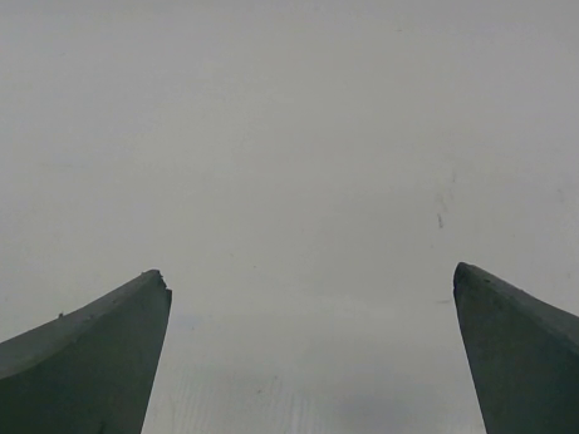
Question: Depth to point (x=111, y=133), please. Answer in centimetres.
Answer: Roughly 51.3 centimetres.

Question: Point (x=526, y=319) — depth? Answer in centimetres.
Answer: I'd estimate 9.7 centimetres.

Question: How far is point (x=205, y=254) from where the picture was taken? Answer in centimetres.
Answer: Approximately 43.6 centimetres.

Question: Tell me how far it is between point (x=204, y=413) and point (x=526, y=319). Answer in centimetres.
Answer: 33.5 centimetres

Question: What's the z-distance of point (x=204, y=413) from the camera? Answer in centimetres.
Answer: I'd say 38.2 centimetres.

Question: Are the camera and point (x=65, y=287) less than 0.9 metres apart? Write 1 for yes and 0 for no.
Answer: 1

